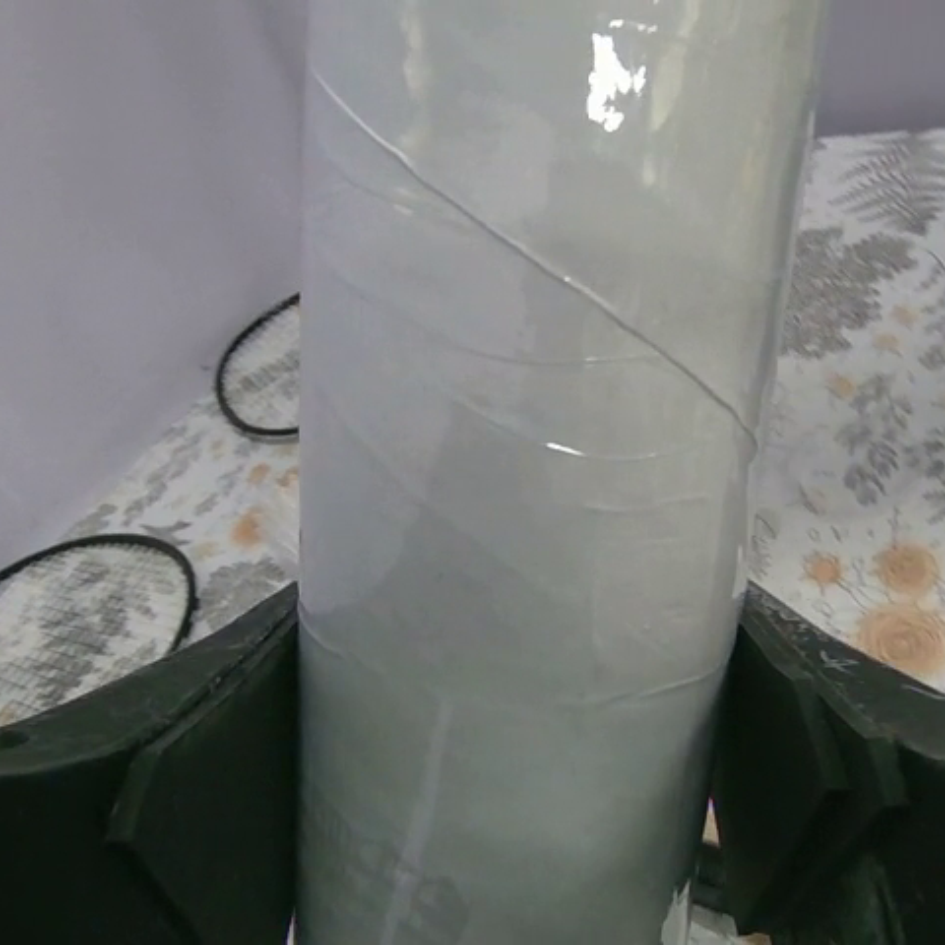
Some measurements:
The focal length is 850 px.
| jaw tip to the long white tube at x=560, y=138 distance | 87 mm |
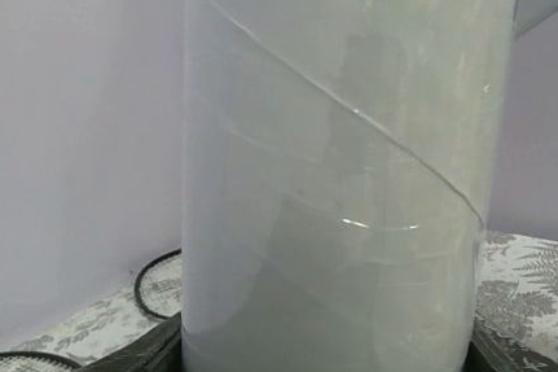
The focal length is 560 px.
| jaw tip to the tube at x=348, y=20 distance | 88 mm |
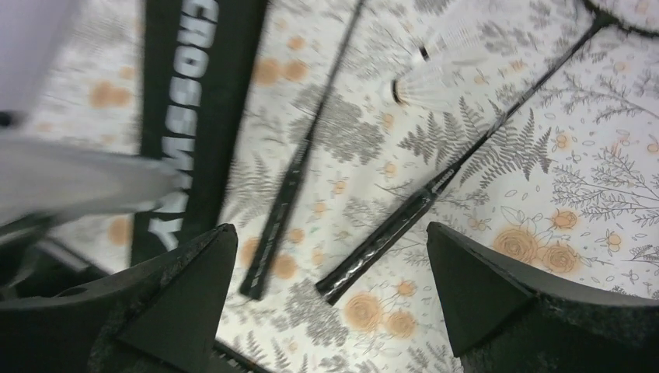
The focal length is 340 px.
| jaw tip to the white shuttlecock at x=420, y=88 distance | 294 mm |
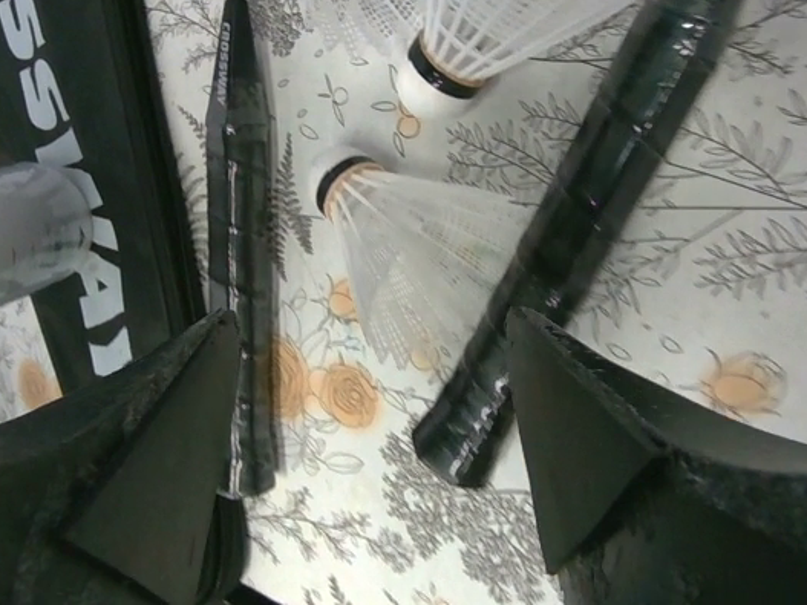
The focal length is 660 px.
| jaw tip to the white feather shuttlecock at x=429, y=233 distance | 93 mm |
